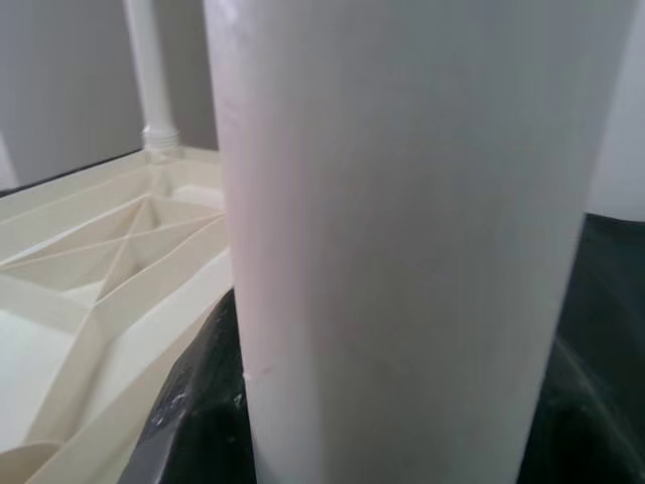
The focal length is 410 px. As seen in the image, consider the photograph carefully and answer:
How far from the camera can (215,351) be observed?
0.213 feet

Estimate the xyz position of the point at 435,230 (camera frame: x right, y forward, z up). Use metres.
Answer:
(0.014, 0.051, 0.001)

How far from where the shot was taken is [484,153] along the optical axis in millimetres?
48

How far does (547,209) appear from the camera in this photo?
5.3 cm

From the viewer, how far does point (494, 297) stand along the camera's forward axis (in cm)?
5.5

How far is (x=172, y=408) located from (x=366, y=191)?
0.041 meters

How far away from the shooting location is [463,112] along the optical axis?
0.152 feet

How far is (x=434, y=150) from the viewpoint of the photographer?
4.7 centimetres

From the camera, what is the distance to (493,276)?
0.177 feet

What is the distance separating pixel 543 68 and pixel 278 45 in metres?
0.030

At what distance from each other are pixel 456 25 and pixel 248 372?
0.051 metres

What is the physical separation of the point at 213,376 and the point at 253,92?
0.041 metres

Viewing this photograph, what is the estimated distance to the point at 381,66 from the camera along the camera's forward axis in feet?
0.147

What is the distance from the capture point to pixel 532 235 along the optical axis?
0.053 meters

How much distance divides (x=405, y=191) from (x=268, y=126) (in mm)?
19

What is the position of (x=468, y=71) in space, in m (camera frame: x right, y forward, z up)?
(0.016, 0.045, 0.018)

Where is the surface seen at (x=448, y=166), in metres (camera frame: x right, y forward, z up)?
(0.015, 0.048, 0.008)
